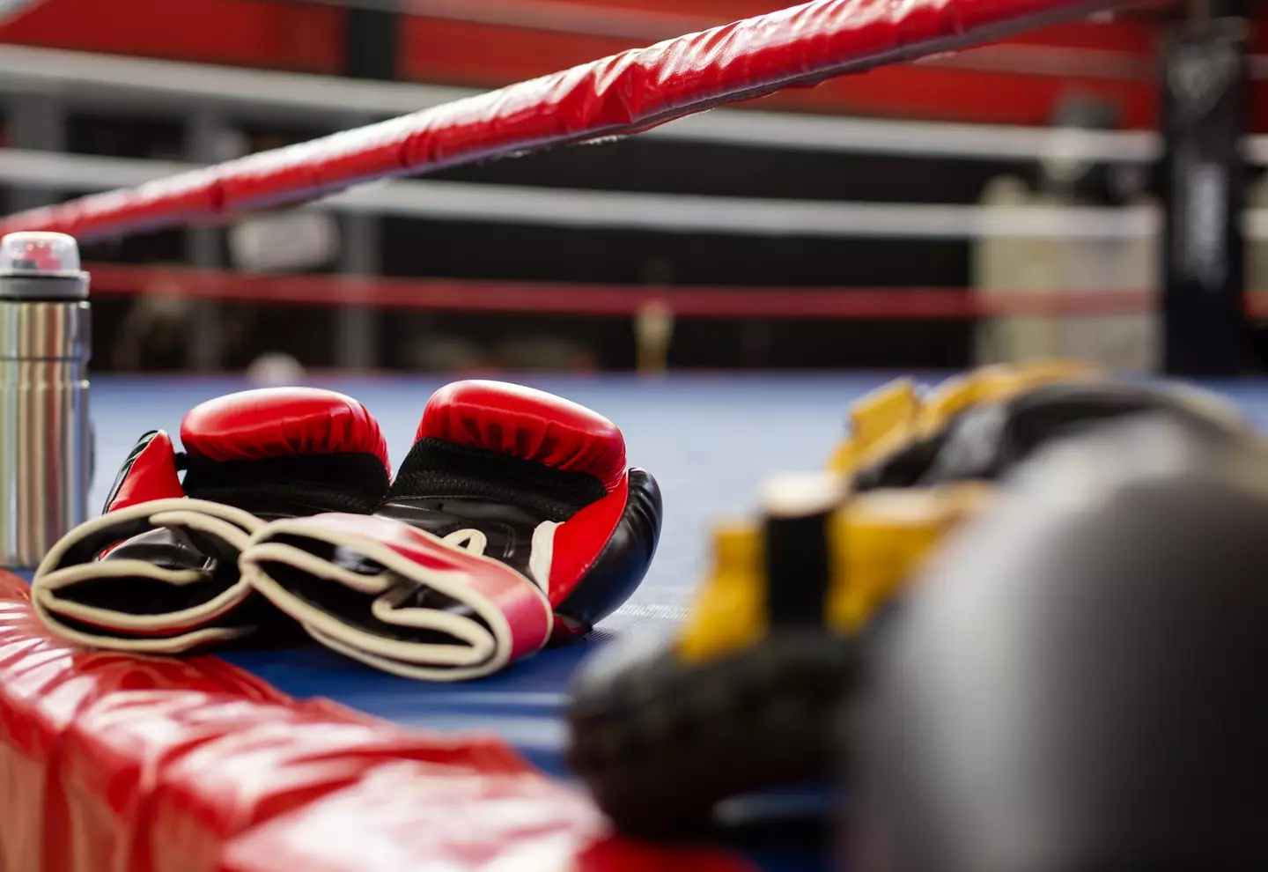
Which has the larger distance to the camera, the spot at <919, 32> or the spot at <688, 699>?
the spot at <919, 32>
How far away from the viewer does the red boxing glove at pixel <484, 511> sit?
1.126 m
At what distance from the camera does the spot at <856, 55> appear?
1.140 m
